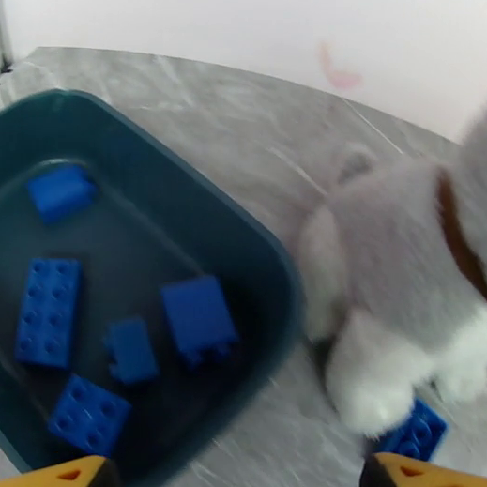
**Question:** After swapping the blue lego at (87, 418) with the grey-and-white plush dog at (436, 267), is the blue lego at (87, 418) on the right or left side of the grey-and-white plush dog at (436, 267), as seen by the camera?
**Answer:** right

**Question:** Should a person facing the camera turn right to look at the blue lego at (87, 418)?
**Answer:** yes

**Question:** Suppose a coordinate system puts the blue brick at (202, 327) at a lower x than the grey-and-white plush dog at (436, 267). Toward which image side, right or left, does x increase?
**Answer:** right

